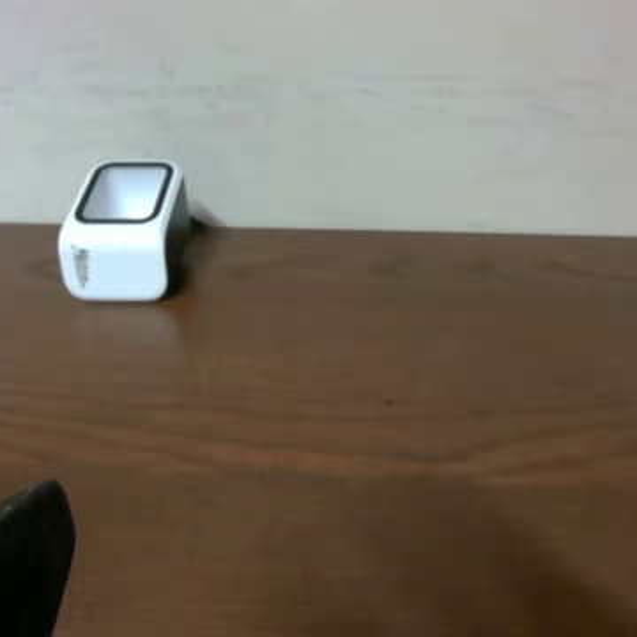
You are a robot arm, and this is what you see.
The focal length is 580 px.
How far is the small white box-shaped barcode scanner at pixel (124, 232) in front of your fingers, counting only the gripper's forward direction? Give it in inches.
~14.7 inches

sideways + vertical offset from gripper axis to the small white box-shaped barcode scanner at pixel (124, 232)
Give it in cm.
left: 18.3 centimeters, down: 5.9 centimeters

